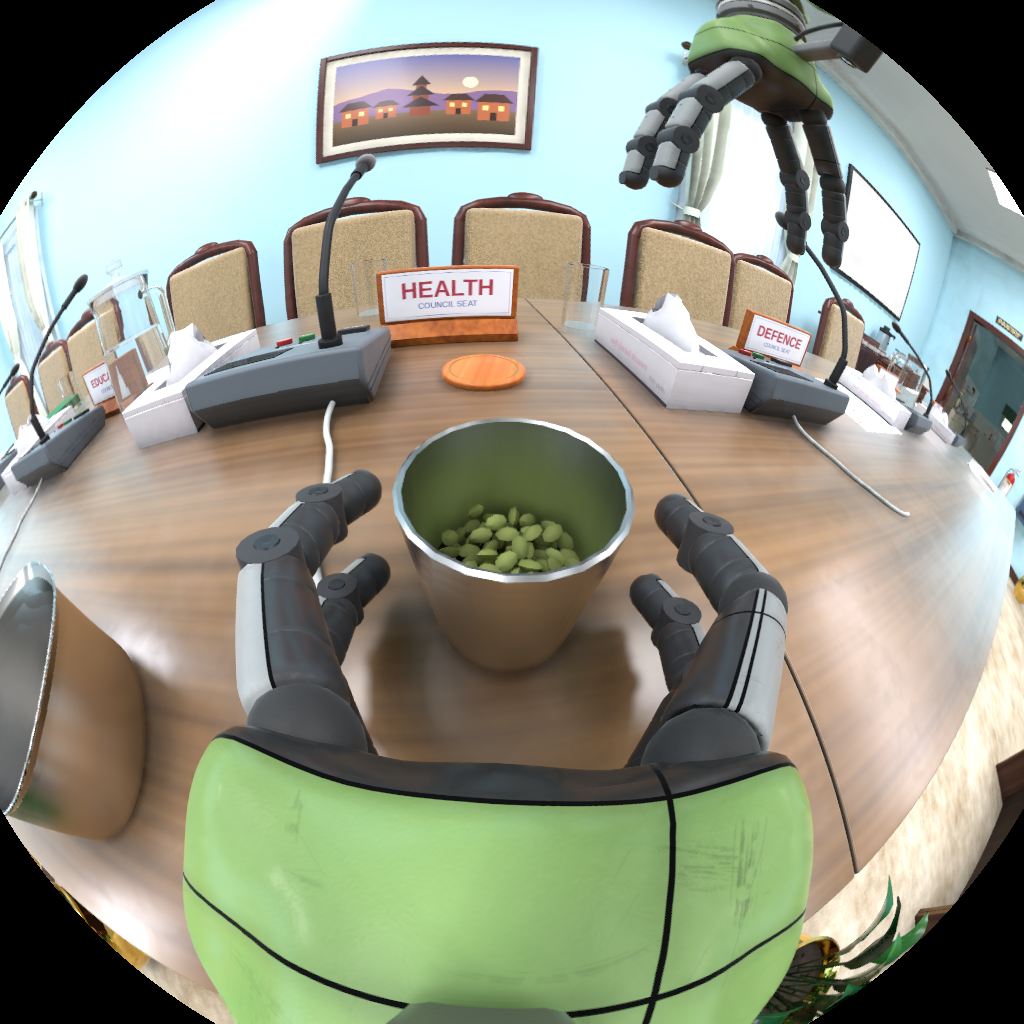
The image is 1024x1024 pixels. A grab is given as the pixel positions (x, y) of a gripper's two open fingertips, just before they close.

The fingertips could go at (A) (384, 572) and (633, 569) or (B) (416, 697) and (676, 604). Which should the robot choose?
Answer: A

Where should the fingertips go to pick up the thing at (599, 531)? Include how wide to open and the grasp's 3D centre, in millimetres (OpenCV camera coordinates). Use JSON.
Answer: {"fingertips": [[404, 587], [608, 603]], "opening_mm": 90, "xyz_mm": [-2, 37, 149]}

